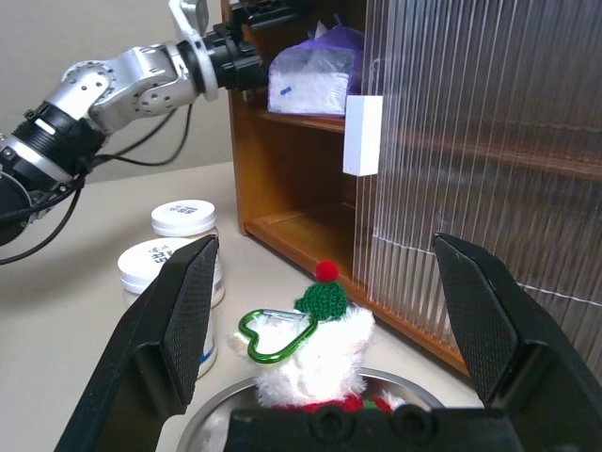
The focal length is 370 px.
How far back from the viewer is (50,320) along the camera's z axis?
0.335 m

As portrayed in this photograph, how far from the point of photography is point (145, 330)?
7.0 cm

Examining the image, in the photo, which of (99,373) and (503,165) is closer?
(99,373)

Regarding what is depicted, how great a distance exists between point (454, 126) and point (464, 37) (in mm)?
49

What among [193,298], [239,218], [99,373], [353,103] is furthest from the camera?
[239,218]

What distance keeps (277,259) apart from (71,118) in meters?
0.249

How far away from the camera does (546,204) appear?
198 millimetres

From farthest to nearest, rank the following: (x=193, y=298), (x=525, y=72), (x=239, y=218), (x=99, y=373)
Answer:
(x=239, y=218) > (x=525, y=72) > (x=193, y=298) > (x=99, y=373)

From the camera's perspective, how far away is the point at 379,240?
0.298 meters

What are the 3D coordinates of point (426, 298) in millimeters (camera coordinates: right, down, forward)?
(97, 54, 277)

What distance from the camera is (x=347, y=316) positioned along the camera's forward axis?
197mm

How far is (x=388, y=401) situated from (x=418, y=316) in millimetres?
99

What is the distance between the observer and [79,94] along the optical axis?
312 millimetres

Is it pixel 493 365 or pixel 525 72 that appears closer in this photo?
pixel 493 365

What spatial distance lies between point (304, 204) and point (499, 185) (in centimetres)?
31.1

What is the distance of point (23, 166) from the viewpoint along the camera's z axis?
11.78 inches

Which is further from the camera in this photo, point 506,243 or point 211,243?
point 506,243

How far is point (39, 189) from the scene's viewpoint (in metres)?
0.312

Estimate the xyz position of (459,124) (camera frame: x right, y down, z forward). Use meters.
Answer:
(0.098, -0.061, 0.223)

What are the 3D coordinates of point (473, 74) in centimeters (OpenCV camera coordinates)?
(10.0, -8.5, 20.9)

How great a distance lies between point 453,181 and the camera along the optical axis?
0.771 ft

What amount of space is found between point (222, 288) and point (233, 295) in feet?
0.053

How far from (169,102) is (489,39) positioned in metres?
0.269
